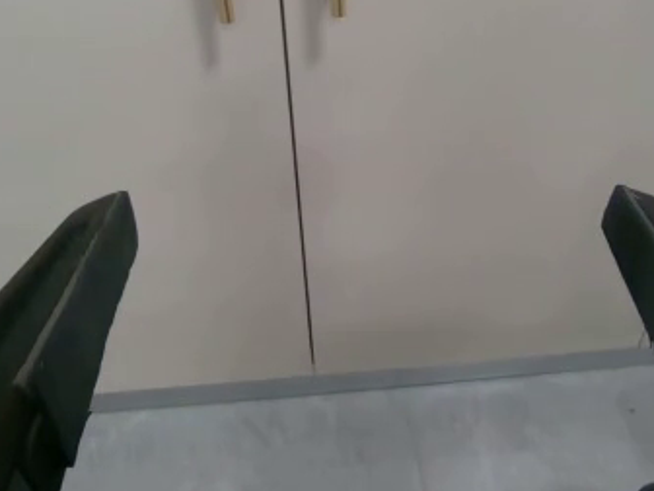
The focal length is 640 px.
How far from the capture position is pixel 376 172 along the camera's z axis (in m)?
0.584

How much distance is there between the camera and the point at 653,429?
2.710ft

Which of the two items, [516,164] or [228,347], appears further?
[228,347]

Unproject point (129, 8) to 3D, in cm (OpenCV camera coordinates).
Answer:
(-14.7, -17.5, 46.8)

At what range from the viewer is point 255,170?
57.1 cm

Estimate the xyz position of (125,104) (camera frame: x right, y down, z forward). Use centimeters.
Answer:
(-16.5, -11.5, 51.7)

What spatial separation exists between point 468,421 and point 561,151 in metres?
0.415

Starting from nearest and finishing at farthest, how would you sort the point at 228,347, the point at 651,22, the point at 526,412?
the point at 651,22 < the point at 228,347 < the point at 526,412

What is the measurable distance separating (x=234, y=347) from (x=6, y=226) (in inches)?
10.72

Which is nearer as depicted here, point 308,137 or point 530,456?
point 308,137

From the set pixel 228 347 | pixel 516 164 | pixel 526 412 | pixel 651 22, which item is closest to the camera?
pixel 651 22

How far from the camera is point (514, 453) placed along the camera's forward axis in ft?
2.660

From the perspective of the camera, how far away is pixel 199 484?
2.621 ft

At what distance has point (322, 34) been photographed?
0.492 metres

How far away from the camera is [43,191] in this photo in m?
0.568

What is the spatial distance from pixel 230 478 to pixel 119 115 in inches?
19.24

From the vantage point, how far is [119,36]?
1.577 ft

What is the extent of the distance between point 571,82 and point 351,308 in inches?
12.61

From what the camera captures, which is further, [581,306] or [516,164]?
[581,306]

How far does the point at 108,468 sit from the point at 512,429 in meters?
0.527

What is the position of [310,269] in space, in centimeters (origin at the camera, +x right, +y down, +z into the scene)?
(-1.8, 2.5, 65.9)

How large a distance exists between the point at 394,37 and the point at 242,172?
177 mm

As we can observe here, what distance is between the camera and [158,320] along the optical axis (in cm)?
68.9
